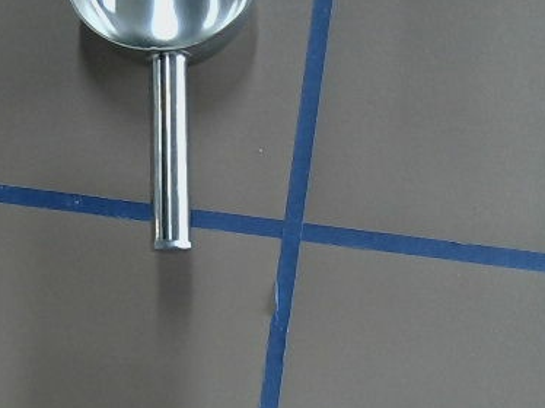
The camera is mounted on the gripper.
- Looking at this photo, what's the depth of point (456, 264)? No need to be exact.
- Approximately 37 cm.
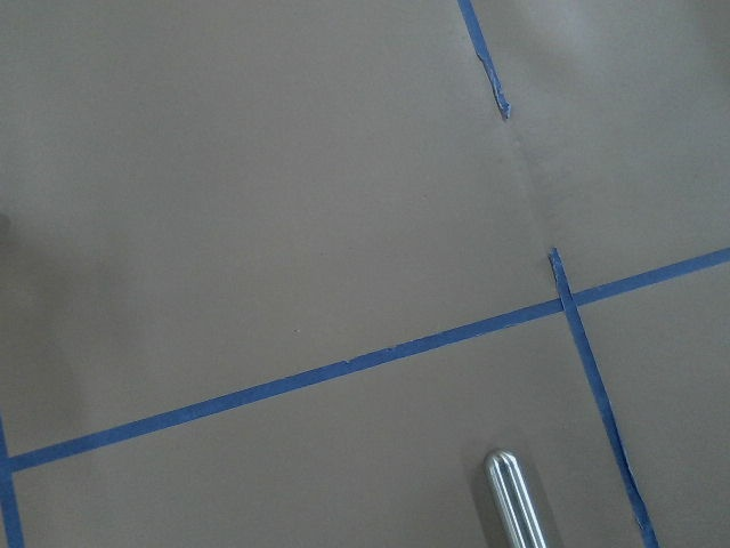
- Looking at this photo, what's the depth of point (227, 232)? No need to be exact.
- Approximately 38 cm.
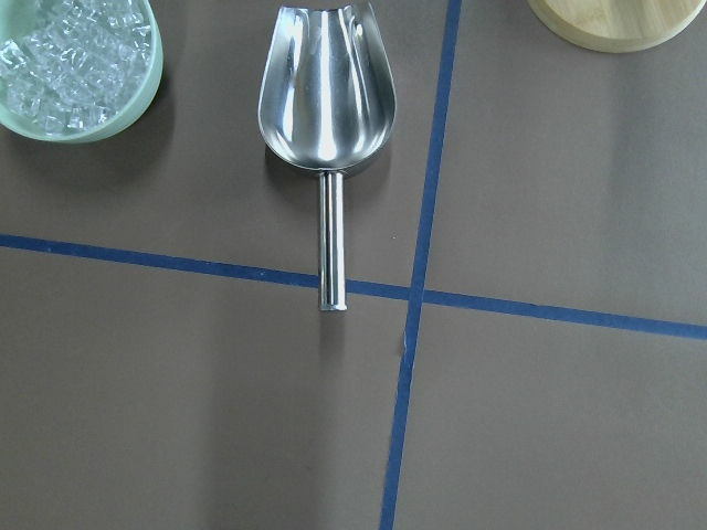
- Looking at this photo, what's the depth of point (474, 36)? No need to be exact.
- Approximately 40 cm.
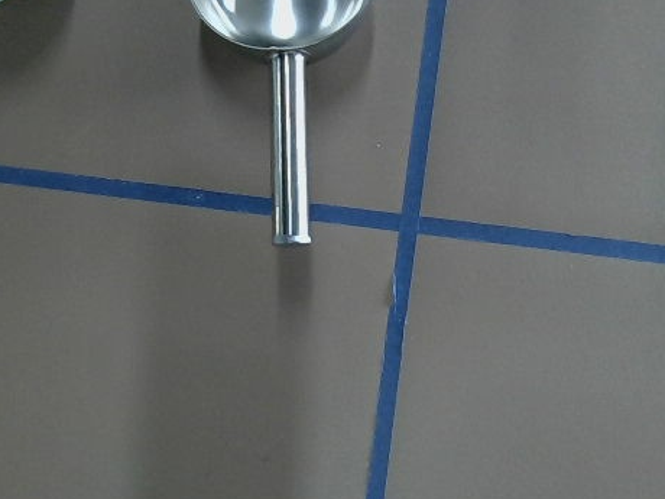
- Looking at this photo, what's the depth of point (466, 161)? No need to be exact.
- Approximately 36 cm.
